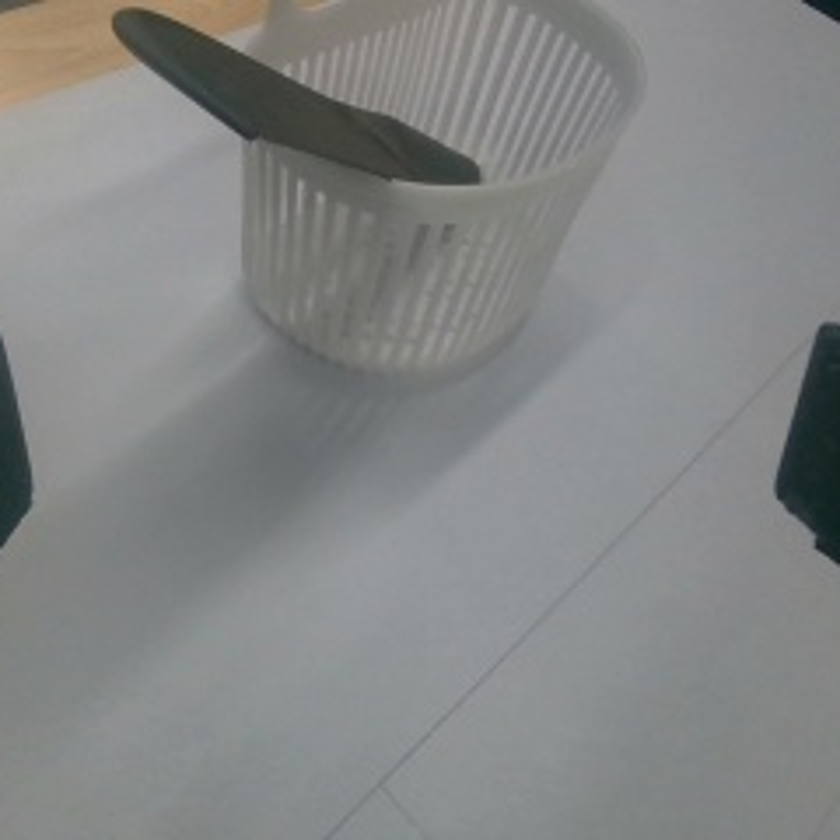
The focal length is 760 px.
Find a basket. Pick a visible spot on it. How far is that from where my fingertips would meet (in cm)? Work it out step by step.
Where the fingertips would meet: pixel (387, 387), depth ≈ 10.8 cm
Basket: pixel (397, 271), depth ≈ 22.2 cm
Ahead = object depth - fingertip depth = 22.2 - 10.8 = 11.4 cm
Right of the fingertips ≈ 0.8 cm
Down from the fingertips ≈ -3.9 cm
Straight-line distance = √(ahead² + right² + down²) = √(11.4² + 0.8² + (-3.9)²) = 12.1 cm
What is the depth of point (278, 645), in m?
0.218
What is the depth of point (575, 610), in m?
0.239
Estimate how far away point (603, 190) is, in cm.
35.9
